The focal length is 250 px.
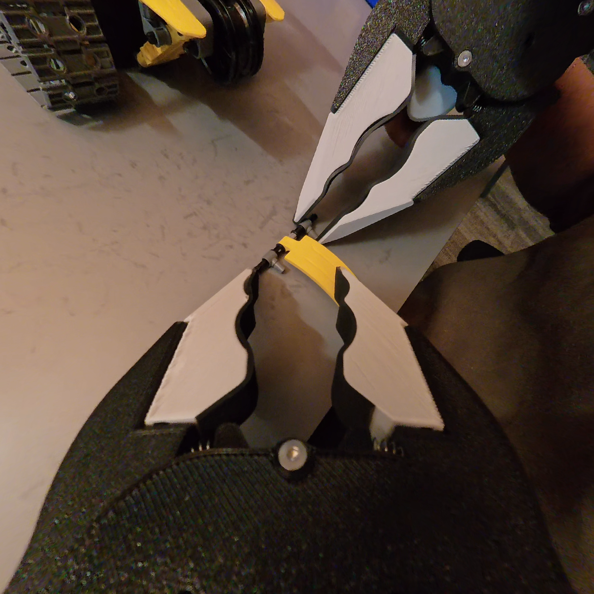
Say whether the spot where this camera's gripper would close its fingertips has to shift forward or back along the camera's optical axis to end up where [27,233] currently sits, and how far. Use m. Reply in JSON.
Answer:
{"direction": "back", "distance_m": 0.030}

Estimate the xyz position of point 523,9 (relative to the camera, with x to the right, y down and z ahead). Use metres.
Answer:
(0.095, -0.121, 0.105)

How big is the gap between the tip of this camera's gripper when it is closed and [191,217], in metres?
0.07

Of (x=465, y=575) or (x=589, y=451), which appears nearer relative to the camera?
(x=465, y=575)

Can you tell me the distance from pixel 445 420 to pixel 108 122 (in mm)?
228

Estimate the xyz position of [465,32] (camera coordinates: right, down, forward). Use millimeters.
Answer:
(75, -118, 111)

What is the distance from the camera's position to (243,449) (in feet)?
0.18

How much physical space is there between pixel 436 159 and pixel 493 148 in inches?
1.06

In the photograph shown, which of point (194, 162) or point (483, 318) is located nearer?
point (194, 162)

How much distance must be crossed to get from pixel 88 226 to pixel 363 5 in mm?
433

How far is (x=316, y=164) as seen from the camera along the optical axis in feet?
0.49

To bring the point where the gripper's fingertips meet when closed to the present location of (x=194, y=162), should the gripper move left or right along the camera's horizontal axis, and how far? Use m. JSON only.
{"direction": "left", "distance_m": 0.069}

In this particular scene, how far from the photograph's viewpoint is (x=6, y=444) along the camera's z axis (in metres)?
0.10

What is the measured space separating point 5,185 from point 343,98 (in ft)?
0.59

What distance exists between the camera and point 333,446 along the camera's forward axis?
0.485ft

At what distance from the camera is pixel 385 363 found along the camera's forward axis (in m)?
0.08

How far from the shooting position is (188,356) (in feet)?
0.26

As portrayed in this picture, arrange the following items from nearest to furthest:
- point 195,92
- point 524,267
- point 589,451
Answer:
point 589,451, point 195,92, point 524,267

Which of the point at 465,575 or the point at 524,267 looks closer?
the point at 465,575

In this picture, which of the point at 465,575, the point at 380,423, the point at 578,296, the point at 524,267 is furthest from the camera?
the point at 524,267

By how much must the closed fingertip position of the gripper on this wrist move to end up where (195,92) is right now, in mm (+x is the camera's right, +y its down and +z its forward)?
(-76, -137, 33)

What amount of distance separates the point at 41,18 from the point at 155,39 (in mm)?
46

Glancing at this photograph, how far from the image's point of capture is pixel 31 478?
98mm

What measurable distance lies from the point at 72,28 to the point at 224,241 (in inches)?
4.64

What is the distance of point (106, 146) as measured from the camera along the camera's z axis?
15.0 cm

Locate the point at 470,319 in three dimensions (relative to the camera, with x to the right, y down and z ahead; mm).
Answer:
(136, 17, 195)

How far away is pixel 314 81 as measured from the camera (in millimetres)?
238
